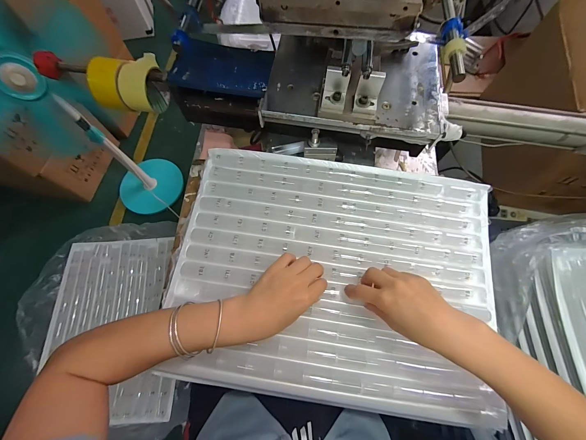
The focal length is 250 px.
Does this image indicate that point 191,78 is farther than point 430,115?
Yes

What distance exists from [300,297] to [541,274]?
1.573 ft

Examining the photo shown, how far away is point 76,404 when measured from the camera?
9.19 inches

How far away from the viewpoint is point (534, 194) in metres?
0.725

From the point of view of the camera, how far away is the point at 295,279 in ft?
0.994

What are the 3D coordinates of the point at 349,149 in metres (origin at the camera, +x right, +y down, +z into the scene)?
(0.104, -0.129, 0.466)

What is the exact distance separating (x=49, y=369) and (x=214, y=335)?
15.2cm

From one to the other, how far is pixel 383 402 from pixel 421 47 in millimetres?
513

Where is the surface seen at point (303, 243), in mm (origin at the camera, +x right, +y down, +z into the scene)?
(15, 35, 383)

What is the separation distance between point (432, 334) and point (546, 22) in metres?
0.980

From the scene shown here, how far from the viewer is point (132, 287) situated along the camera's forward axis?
0.725m

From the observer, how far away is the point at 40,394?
22.7 cm

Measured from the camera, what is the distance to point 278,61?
0.396 m

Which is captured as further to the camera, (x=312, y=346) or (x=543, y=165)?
(x=543, y=165)

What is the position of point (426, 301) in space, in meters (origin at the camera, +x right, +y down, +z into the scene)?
(0.147, 0.090, 0.281)

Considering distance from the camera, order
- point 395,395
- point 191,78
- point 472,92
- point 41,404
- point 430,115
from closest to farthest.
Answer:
point 41,404 < point 395,395 < point 430,115 < point 191,78 < point 472,92

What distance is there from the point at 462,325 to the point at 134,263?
31.40 inches

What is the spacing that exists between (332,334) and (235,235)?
7.72 inches

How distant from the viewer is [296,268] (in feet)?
1.025

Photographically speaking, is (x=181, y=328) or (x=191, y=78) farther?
(x=191, y=78)

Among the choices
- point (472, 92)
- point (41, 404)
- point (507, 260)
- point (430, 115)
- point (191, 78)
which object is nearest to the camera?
point (41, 404)

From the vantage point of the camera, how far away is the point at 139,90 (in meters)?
0.490

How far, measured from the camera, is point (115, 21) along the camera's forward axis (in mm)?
1410
